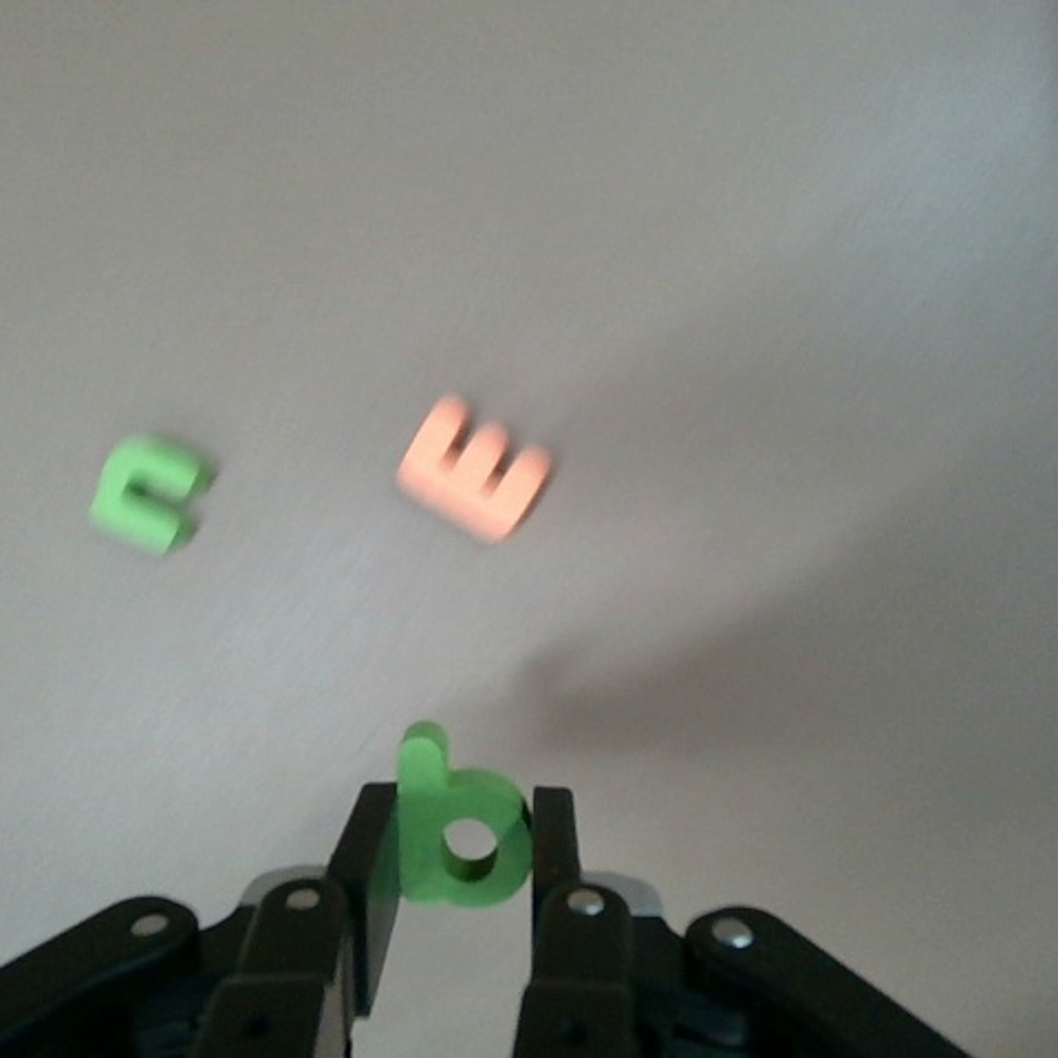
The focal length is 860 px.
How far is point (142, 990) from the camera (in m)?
0.103
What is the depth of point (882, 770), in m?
0.203
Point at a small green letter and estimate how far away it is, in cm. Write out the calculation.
Position in the image: (439, 794)
Edges: (400, 815), (527, 815)
Size in pixels = 527 - 400 = 127 px
Actual size ≈ 2.3 cm
Distance from the camera = focal length · actual size / size in pixels = 860 · 2.3 / 127 = 15.6 cm
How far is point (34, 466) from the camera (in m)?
0.225
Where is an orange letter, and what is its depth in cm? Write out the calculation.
Position in the image: (455, 474)
Edges: (418, 437), (531, 506)
Size in pixels = √((531 - 418)² + (506 - 437)²) = 132 px
Actual size ≈ 3.2 cm
Distance from the camera = focal length · actual size / size in pixels = 860 · 3.2 / 132 = 20.8 cm
